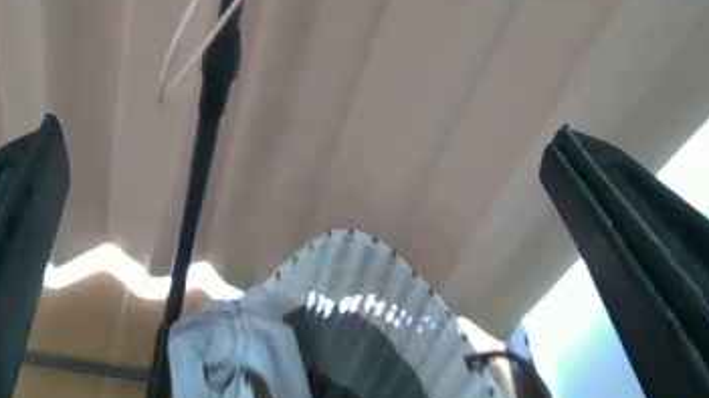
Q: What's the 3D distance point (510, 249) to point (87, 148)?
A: 80.2 cm
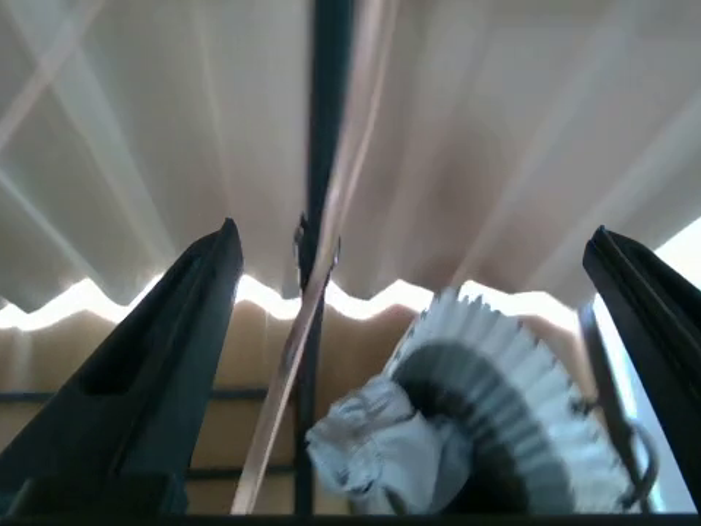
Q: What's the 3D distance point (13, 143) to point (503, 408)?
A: 81.3 cm
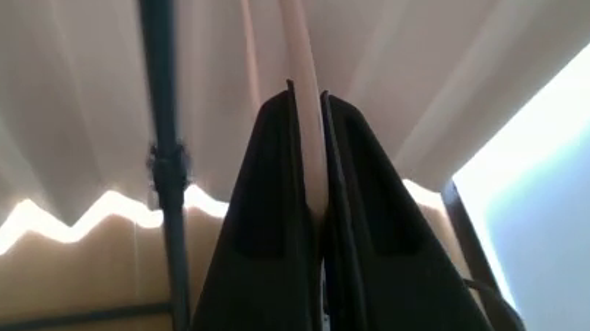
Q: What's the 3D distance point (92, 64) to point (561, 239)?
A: 89.6 cm
